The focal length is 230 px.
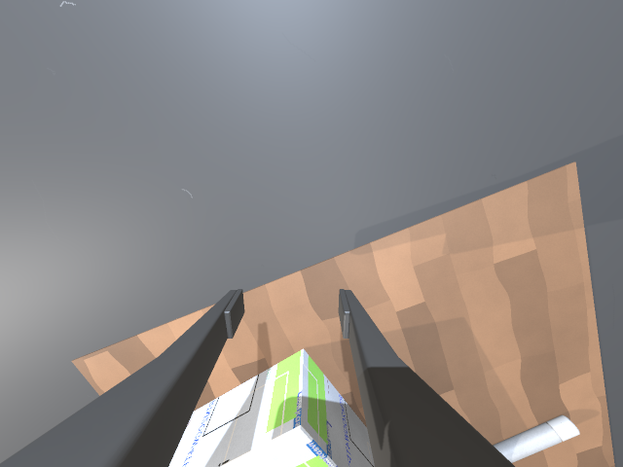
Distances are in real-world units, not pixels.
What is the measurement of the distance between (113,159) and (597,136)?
0.269 m

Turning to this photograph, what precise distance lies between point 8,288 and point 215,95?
182 mm

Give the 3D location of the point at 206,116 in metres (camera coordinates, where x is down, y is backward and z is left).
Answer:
(-0.063, -0.123, 0.056)

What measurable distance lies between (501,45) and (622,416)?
283 mm

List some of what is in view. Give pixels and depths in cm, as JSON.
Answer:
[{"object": "marker", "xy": [537, 439], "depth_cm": 16.8}]

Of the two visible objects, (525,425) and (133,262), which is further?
(525,425)

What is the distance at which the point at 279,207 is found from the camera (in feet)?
0.444

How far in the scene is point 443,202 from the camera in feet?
0.443

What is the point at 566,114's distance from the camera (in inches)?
4.87

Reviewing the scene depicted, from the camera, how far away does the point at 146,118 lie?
0.123m

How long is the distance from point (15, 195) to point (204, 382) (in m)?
0.163

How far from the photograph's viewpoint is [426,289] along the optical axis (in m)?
0.148

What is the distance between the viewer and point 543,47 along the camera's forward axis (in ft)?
0.381

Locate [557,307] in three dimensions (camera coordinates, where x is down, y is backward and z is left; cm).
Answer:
(4.9, -15.2, -16.2)

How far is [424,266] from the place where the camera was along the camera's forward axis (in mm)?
144

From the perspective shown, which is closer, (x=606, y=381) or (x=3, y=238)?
(x=3, y=238)

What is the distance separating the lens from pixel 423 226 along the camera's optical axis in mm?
137
